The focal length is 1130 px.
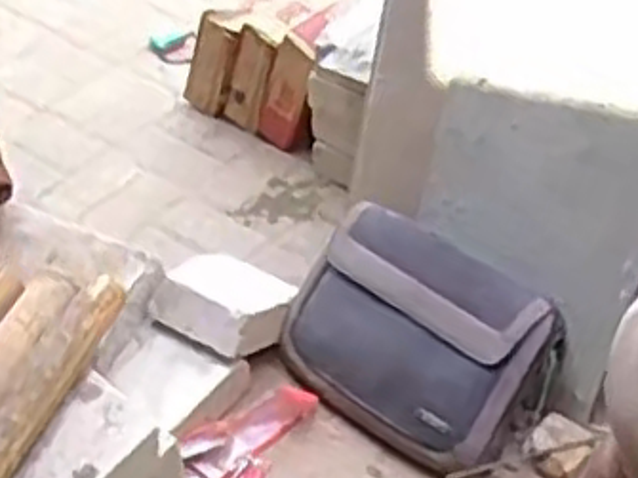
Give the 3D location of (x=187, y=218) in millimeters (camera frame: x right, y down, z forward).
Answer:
(-233, -37, 2003)

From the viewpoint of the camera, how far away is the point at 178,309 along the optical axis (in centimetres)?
165.7

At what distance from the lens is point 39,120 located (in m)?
2.136

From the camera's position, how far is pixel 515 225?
5.110ft

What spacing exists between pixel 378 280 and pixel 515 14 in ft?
1.334

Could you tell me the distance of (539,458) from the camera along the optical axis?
1599 mm

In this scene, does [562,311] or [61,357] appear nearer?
[61,357]

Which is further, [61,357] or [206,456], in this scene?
[206,456]

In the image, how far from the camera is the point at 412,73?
1.668 metres

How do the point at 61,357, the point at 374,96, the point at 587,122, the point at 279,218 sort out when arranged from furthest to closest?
the point at 279,218, the point at 374,96, the point at 587,122, the point at 61,357

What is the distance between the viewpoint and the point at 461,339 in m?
1.552

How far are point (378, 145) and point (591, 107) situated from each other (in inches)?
17.94

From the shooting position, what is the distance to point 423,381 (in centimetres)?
157.5

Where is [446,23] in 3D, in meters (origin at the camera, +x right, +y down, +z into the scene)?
(0.176, -0.298, 1.597)

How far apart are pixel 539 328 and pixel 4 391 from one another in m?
0.698

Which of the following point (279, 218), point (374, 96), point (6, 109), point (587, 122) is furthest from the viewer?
point (6, 109)

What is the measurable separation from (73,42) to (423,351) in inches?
49.14

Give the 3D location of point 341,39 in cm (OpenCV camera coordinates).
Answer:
(3.6, -32.0, 183.5)

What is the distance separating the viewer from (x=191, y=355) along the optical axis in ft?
5.416

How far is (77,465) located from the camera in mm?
1258

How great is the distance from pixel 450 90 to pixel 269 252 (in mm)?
493

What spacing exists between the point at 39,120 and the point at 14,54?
1.000 feet

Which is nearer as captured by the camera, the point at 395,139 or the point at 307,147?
the point at 395,139
